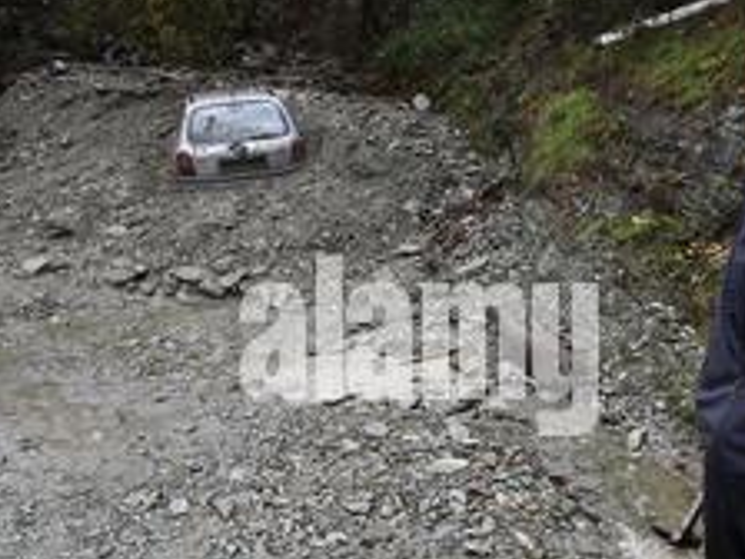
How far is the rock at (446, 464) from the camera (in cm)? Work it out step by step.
Edges: (427, 465), (468, 465)
Physical size: about 22.3 cm
Apparent size = 468 - 427 = 41 px
Focal length: about 1040 px
Distance from the camera = focal length * physical size / apparent size = 1040 * 22.3 / 41 = 565.7 cm
